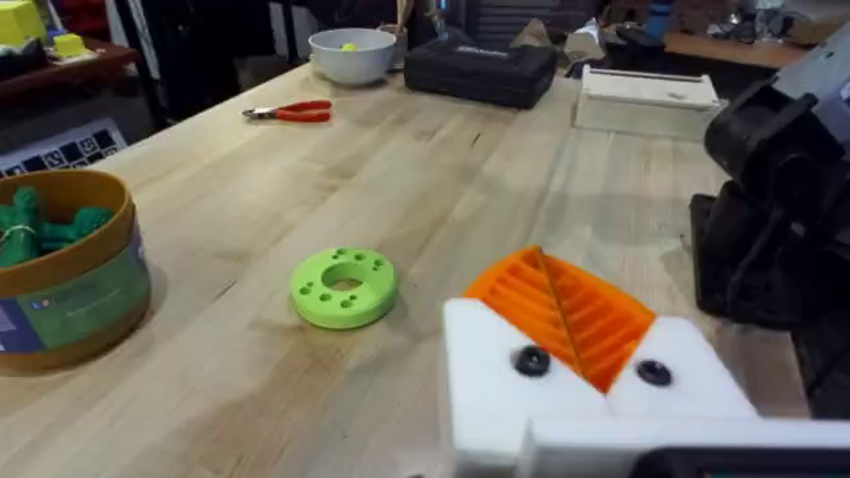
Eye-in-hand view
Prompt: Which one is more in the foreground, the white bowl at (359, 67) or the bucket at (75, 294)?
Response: bucket

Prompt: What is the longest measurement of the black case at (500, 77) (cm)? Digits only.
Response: 24.6

